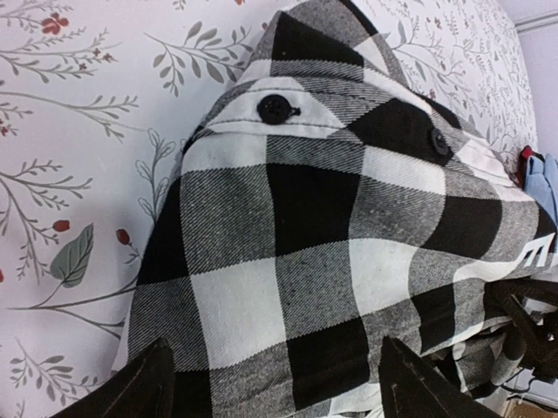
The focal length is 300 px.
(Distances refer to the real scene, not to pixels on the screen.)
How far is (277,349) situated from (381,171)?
0.086 meters

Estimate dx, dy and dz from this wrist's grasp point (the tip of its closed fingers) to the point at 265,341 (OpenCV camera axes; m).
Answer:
(-0.005, 0.006, 0.023)

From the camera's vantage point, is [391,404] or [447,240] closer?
[391,404]

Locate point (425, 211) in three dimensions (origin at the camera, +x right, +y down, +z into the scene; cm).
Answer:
(6.3, 0.3, 11.5)

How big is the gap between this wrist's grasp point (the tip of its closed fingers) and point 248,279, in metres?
0.035

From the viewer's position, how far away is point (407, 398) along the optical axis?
7.1 cm

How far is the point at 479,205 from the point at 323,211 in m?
0.074

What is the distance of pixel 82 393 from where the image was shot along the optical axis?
0.112 m

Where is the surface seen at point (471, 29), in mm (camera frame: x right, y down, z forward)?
(284, -257, 316)

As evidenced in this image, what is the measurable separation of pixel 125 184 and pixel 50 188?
38 mm

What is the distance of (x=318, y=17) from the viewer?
0.456ft

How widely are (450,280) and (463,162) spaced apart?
0.071 meters

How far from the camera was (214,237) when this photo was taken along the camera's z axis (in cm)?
11.5

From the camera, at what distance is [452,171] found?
0.373ft

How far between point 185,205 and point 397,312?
11.9 cm

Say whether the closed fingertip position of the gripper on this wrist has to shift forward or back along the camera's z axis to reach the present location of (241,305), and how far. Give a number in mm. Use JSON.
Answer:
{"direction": "forward", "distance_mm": 22}

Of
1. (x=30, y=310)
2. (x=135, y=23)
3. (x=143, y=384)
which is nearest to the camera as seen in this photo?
(x=143, y=384)

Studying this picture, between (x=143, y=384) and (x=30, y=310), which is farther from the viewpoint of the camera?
(x=30, y=310)

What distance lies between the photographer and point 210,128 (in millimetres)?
114

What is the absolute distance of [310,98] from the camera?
107 mm

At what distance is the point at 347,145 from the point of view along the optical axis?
0.108 metres

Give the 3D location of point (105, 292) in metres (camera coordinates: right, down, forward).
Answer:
(-0.082, 0.042, 0.122)

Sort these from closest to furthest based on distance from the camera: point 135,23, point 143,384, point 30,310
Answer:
point 143,384, point 30,310, point 135,23

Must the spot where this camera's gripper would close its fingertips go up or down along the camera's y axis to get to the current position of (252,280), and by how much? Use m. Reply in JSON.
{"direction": "up", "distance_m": 0.021}

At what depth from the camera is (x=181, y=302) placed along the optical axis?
0.111 m

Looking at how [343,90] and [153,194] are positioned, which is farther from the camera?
[153,194]

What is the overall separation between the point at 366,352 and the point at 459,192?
90mm
